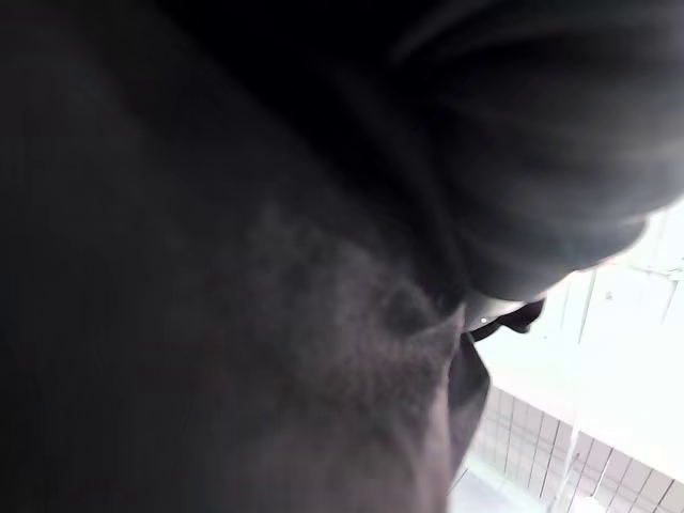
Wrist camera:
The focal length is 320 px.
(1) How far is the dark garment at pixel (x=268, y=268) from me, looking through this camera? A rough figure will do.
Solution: 5 cm from the camera.
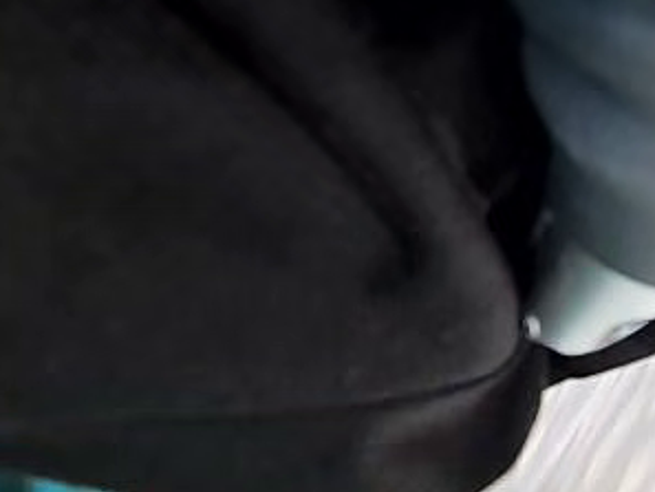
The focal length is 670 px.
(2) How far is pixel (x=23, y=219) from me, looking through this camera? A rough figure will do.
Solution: 7 cm from the camera.
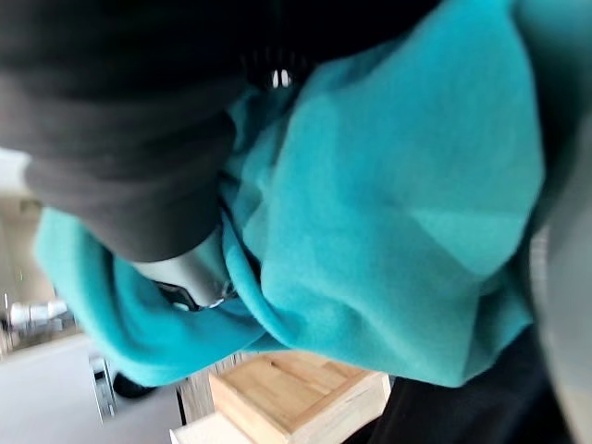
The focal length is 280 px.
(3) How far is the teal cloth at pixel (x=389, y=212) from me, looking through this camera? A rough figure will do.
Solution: 6 cm from the camera.
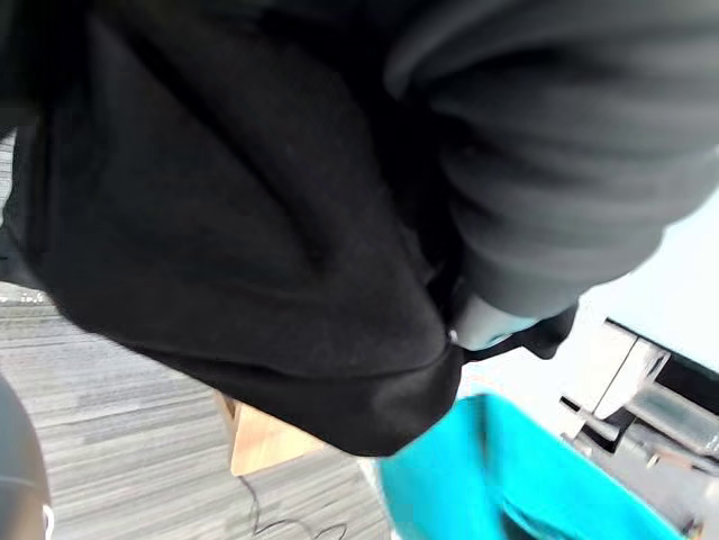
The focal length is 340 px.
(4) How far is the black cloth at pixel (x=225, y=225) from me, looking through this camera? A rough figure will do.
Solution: 6 cm from the camera.
